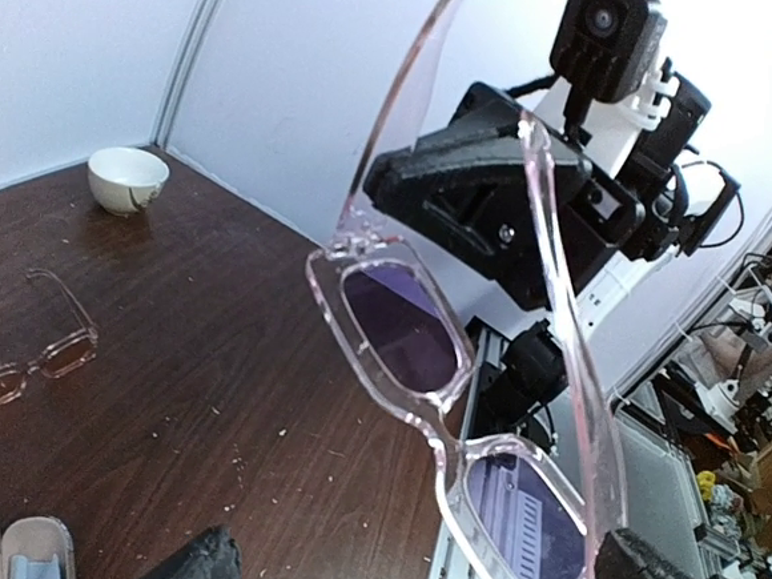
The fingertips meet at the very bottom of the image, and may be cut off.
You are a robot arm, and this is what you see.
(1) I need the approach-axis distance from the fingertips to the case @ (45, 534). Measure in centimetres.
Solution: 6.6 centimetres in the pointing direction.
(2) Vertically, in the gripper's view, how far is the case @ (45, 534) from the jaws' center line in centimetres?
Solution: That's 12.3 centimetres down, gripper frame.
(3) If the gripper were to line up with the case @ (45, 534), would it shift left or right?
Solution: Pretty sure it's left.
